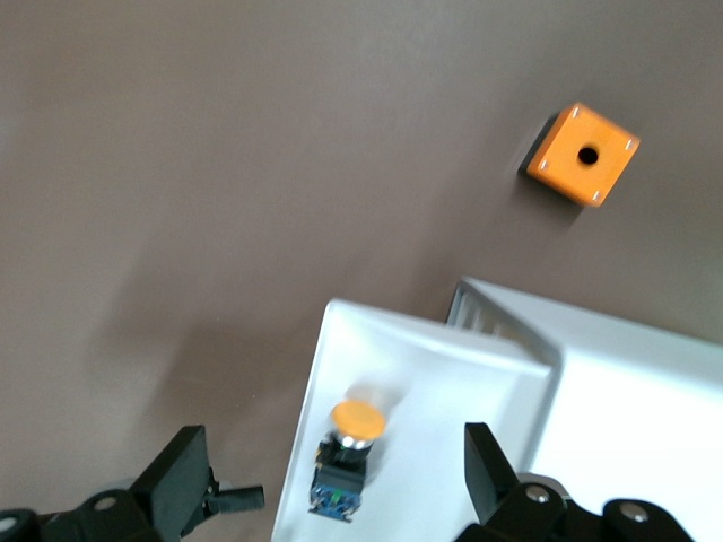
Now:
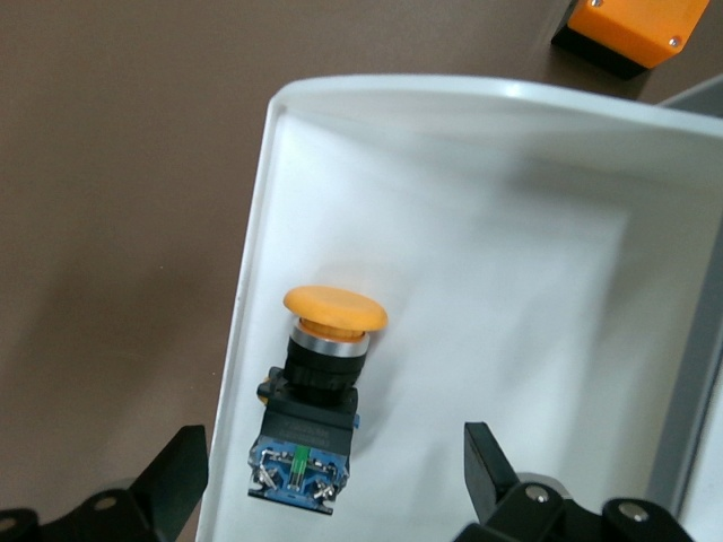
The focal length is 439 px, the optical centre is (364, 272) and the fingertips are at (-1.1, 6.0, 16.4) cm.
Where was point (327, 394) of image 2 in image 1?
[351, 464]
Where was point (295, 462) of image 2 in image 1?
[333, 497]
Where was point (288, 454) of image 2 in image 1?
[329, 492]
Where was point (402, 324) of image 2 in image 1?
[393, 420]
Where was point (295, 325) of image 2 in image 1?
[336, 429]
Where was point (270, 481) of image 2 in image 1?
[320, 505]
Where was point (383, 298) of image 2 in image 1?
[383, 407]
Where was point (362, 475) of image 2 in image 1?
[367, 499]
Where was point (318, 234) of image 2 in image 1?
[348, 374]
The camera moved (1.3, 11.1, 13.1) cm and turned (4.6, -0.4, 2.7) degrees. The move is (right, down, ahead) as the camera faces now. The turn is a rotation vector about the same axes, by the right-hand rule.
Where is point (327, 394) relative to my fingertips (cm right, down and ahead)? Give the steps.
Match in image 1: (351, 464)
Lens distortion: small
With the camera's turn undone = (351, 464) rotated by (-4.6, 0.4, -2.7) degrees = (364, 508)
Parallax in y = 508 - 394 = 114 px
Pixels from centre = 508 - 272 = 236 px
Depth = (focal length · move down - pixels from centre · move ahead) / parallax = (439 · 11.1 - 236 · 13.1) / 114 = (4872.9 - 3091.6) / 114 = 1781.3 / 114 = 15.6 cm
Right of the camera = (x - centre x) · depth / focal length = (327 - 364) · 15.6 / 439 = -1.3 cm
Down from the camera = (y - centre y) · depth / focal length = (394 - 272) · 15.6 / 439 = 4.3 cm
Offset = (right, down, depth) - fingertips = (-1.3, 4.3, 15.6) - (-1.1, 6.0, 16.4) = (-0.2, -1.7, -0.8) cm
Between the fingers? maybe
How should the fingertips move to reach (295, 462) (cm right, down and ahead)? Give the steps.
Match in image 1: (333, 497)
Lens distortion: small
With the camera's turn undone = (333, 497) rotated by (-4.6, 0.4, -2.7) degrees = (347, 545)
Parallax in y = 545 - 462 = 83 px
Pixels from centre = 545 - 272 = 273 px
Depth = (focal length · move down - pixels from centre · move ahead) / parallax = (439 · 11.1 - 273 · 13.1) / 83 = (4872.9 - 3576.3) / 83 = 1296.6 / 83 = 15.6 cm
Right of the camera = (x - centre x) · depth / focal length = (295 - 364) · 15.6 / 439 = -2.5 cm
Down from the camera = (y - centre y) · depth / focal length = (462 - 272) · 15.6 / 439 = 6.8 cm
Offset = (right, down, depth) - fingertips = (-2.5, 6.8, 15.6) - (-1.1, 6.0, 16.4) = (-1.4, 0.8, -0.8) cm
Between the fingers? yes
